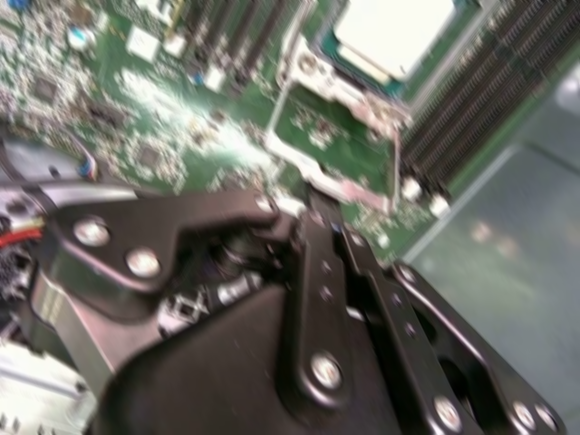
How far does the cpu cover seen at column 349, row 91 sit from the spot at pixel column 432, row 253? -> About 10.6cm.
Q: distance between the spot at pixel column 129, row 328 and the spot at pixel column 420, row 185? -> 17.0cm
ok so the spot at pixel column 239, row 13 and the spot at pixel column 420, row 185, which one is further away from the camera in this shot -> The spot at pixel column 420, row 185 is the farther one.
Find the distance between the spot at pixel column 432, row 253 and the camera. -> Its depth is about 21.0cm.
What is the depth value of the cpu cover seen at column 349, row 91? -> Close to 17.5cm.
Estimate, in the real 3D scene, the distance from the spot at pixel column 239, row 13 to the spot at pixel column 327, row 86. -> They're about 5.2cm apart.
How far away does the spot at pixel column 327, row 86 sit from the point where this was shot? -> Roughly 17.7cm.
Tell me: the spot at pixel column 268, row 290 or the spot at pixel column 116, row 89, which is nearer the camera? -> The spot at pixel column 268, row 290 is closest.
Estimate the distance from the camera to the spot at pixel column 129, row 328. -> The camera is 6.8cm from the spot at pixel column 129, row 328.
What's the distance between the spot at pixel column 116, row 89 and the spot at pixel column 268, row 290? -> About 14.9cm.
